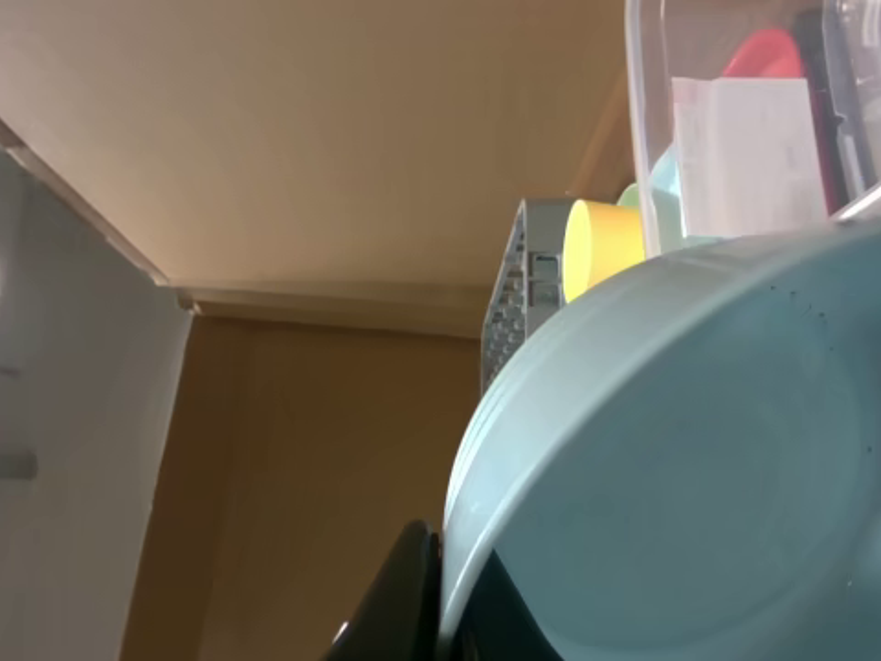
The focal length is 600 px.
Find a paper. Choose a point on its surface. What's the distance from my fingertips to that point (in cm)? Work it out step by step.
Where the fingertips would meet: at (441, 547), depth ≈ 9.5 cm
Paper: at (747, 155), depth ≈ 25.7 cm
Ahead = object depth - fingertip depth = 25.7 - 9.5 = 16.2 cm
Right of the fingertips ≈ 13.3 cm
Down from the fingertips ≈ -11.0 cm
Total distance = √(ahead² + right² + down²) = √(16.2² + 13.3² + (-11.0)²) = 23.7 cm
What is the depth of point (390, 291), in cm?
125.7
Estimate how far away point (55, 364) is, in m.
2.462
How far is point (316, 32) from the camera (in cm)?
60.5
